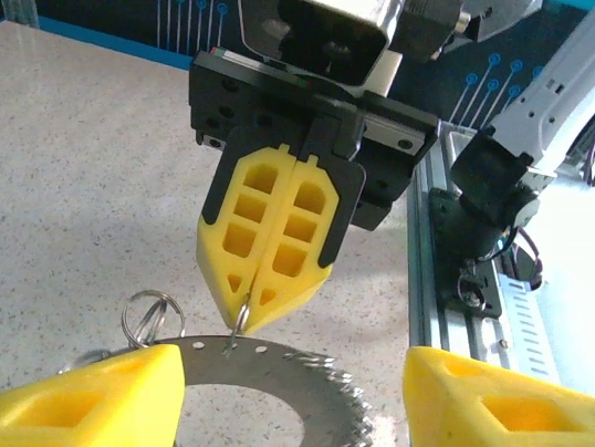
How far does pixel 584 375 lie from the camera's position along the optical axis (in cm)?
43.6

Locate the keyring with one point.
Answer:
(242, 319)

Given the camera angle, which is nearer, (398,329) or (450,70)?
(398,329)

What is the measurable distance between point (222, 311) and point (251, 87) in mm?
83

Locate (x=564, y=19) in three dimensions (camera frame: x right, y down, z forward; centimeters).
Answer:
(38.5, -29.4, 61.5)

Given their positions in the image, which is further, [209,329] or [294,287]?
[209,329]

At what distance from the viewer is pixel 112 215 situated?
0.451 m

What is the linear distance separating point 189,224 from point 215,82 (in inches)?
12.53

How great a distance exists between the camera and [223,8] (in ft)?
2.269

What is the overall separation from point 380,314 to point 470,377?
367 mm

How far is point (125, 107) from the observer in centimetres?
59.2

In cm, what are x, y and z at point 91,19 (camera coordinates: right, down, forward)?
(-36.9, -36.5, 74.5)

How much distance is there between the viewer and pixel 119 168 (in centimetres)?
50.3

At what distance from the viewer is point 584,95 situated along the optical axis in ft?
1.222

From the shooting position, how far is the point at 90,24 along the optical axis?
2.471ft

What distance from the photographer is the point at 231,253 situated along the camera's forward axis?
15.5cm

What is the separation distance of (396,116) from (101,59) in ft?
2.142

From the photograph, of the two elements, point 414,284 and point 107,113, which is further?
point 107,113
